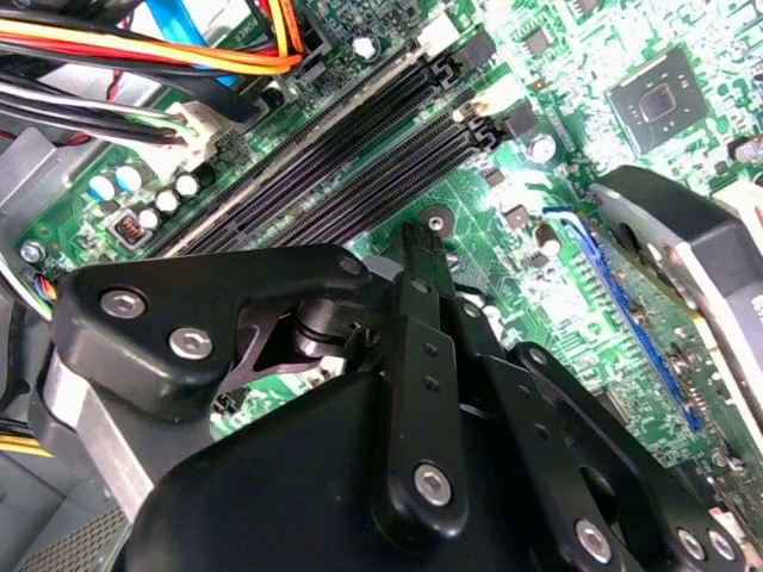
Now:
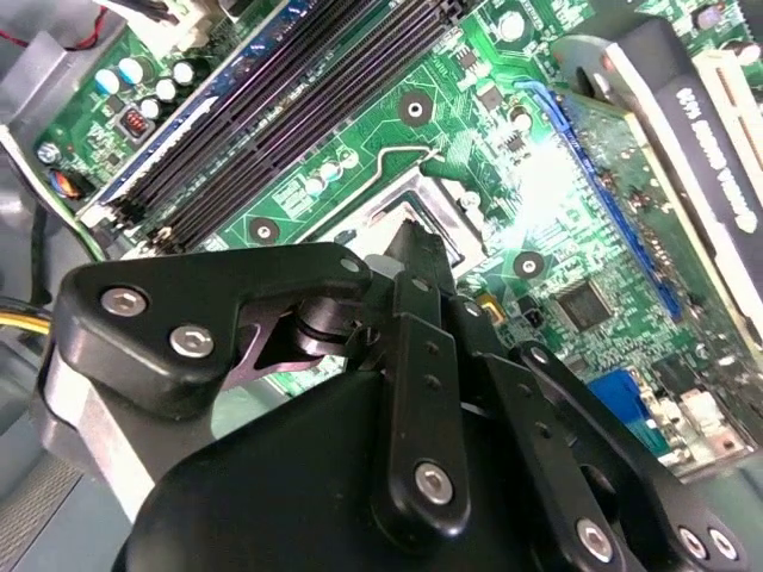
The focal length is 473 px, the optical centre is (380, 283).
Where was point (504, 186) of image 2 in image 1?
[524, 298]
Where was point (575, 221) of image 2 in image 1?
[596, 334]
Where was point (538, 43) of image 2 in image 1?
[568, 165]
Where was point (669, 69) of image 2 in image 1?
[743, 274]
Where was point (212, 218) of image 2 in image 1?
hidden
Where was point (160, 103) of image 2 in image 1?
[160, 214]
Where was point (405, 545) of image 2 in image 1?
on the gripper
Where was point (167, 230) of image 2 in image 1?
hidden
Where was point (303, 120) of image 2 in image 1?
[317, 233]
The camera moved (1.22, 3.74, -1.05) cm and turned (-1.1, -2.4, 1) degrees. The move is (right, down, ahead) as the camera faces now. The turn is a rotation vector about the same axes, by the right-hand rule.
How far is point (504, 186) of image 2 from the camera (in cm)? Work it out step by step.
Match in image 1: (524, 298)
Lens distortion: small
Corrected for the turn = (524, 298) rotated by (1.1, 2.4, -1) degrees = (546, 286)
Shift in y = 286 - 186 = 100 px
Pixels from centre = 286 - 283 = 3 px
Depth = (focal length * move down - pixels from centre * move ahead) / shift = (473 * 3.74 - 3 * (-1.05)) / 100 = (1769.02 - (-3.15)) / 100 = 1772.17 / 100 = 17.7 cm
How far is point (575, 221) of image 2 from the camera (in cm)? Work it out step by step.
Match in image 1: (596, 334)
Lens distortion: small
Corrected for the turn = (596, 334) rotated by (1.1, 2.4, -1) degrees = (621, 322)
Shift in y = 322 - 221 = 101 px
Pixels from centre = 322 - 283 = 39 px
Depth = (focal length * move down - pixels from centre * move ahead) / shift = (473 * 3.74 - 39 * (-1.05)) / 101 = (1769.02 - (-40.95)) / 101 = 1809.97 / 101 = 17.9 cm
